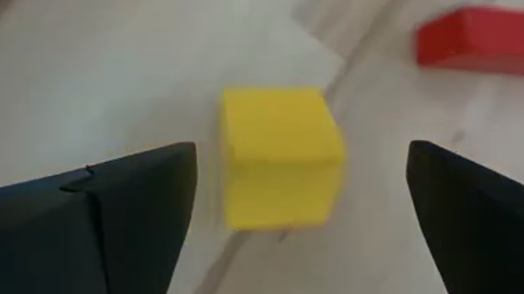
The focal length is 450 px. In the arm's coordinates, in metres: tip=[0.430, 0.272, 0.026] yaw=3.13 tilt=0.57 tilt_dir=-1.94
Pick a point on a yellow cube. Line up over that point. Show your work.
Yellow cube: pixel (282, 149)
Going straight down, the gripper lands at: (302, 163)
Gap right in the picture ≈ -0.006 m
Gap up in the picture ≈ 0.003 m
Picture right, in the arm's axes = (cos(yaw), sin(yaw)) = (cos(3.13), sin(3.13)) = (-1.000, 0.012)
Picture up, in the arm's axes = (-sin(yaw), cos(yaw)) = (-0.012, -1.000)
Move = gap right · picture right + gap up · picture up = -0.006 · (-1.000, 0.012) + 0.003 · (-0.012, -1.000) = (0.006, -0.003) m
Target = tip + move = (0.430, 0.272) + (0.006, -0.003) = (0.436, 0.269) m
Length of the move = √(0.006² + (-0.003)²) = 0.007 m
Already lined up (within 0.02 m)? 0.007 < 0.02, so yes
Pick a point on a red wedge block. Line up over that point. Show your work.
Red wedge block: pixel (482, 39)
Going straight down, the gripper lands at: (302, 163)
Gap right in the picture ≈ 0.053 m
Gap up in the picture ≈ 0.034 m
Picture right, in the arm's axes = (cos(yaw), sin(yaw)) = (cos(3.13), sin(3.13)) = (-1.000, 0.012)
Picture up, in the arm's axes = (-sin(yaw), cos(yaw)) = (-0.012, -1.000)
Move = gap right · picture right + gap up · picture up = 0.053 · (-1.000, 0.012) + 0.034 · (-0.012, -1.000) = (-0.053, -0.033) m
Target = tip + move = (0.430, 0.272) + (-0.053, -0.033) = (0.377, 0.239) m
Length of the move = √((-0.053)² + (-0.033)²) = 0.062 m
Already lined up (within 0.02 m)? 0.062 ≥ 0.02, so no
